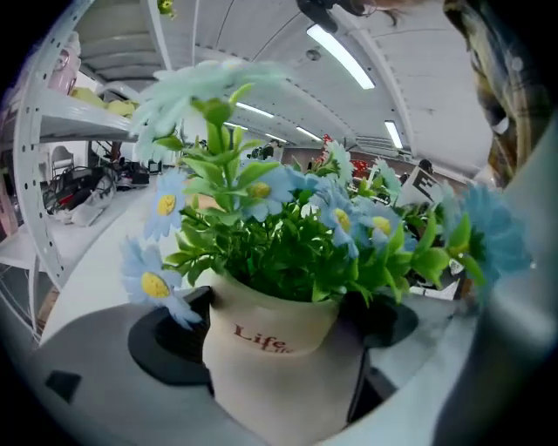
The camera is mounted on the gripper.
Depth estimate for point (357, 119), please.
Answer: 2.74 metres
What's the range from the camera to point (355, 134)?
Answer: 3.51 metres
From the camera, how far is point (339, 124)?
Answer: 3.18 metres
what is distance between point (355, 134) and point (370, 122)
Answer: 0.98 metres
